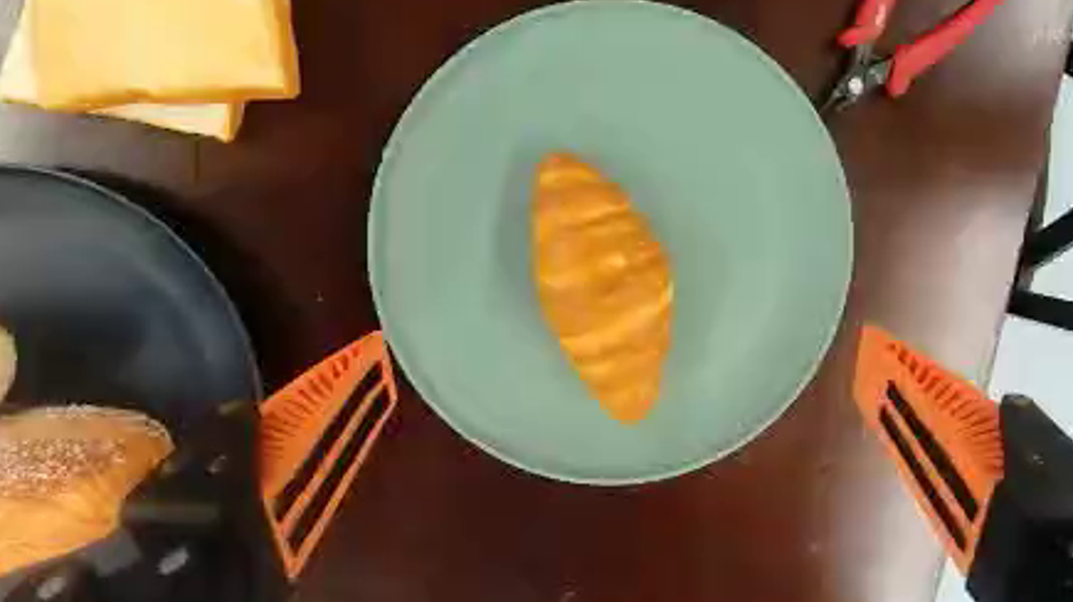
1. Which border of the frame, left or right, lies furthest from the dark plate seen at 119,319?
right
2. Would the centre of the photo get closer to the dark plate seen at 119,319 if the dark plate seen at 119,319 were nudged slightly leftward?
no
